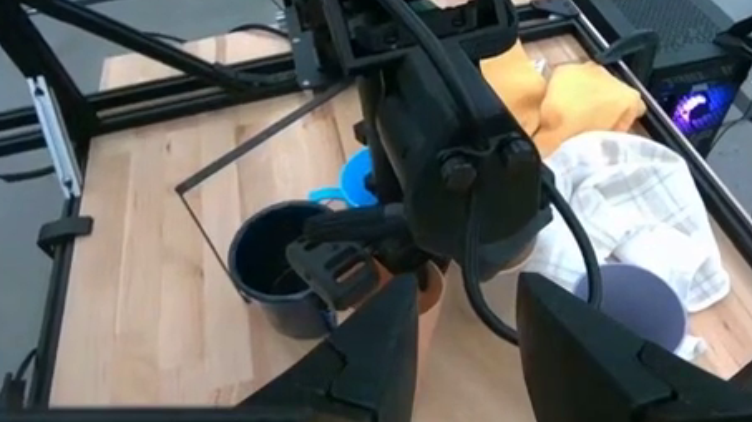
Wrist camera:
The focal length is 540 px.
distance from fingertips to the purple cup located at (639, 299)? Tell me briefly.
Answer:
approx 12.6 in
